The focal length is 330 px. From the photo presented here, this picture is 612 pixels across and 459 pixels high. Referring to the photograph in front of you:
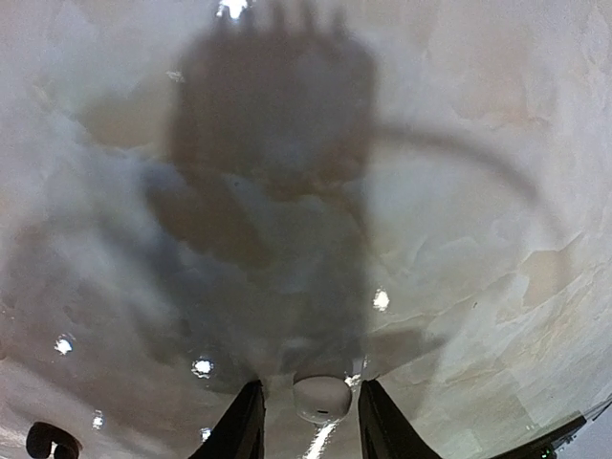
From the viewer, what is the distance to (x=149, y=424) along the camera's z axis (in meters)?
0.097

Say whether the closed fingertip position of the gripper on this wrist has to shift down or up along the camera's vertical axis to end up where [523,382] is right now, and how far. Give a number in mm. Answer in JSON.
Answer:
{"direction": "down", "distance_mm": 28}

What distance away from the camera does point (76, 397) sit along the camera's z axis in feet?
0.282

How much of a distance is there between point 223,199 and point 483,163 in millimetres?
59

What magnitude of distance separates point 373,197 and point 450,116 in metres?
0.024

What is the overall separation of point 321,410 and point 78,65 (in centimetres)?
10.3

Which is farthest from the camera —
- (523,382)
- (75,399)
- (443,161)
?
(523,382)

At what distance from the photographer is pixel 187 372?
0.278ft

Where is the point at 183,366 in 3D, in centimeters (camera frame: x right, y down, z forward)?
(-3.6, 4.0, 8.3)

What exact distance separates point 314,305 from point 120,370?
2.49 inches

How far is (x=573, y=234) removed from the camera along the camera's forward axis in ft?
0.281

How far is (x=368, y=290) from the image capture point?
0.260 ft

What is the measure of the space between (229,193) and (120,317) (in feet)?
0.149

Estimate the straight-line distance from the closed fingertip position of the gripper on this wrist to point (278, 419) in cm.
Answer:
2.2

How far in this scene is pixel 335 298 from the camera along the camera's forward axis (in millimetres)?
79

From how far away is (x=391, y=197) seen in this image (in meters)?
0.068

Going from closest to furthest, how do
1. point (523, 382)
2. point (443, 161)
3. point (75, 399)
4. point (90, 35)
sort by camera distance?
point (90, 35) → point (443, 161) → point (75, 399) → point (523, 382)

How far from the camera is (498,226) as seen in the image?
0.077m

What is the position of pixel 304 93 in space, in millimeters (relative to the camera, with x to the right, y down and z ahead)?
(-1, -24, 56)

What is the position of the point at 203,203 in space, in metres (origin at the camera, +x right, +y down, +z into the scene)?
(-0.021, -0.005, 0.062)

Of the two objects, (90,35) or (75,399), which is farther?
(75,399)

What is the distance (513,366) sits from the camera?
0.386ft

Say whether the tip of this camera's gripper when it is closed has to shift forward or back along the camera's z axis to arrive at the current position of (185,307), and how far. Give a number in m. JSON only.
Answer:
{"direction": "back", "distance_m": 0.020}

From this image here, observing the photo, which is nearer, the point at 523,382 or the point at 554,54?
the point at 554,54

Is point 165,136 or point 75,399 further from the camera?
point 75,399

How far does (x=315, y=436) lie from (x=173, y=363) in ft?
0.226

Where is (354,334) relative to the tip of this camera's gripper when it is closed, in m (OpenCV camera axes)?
(0.012, -0.023, -0.007)
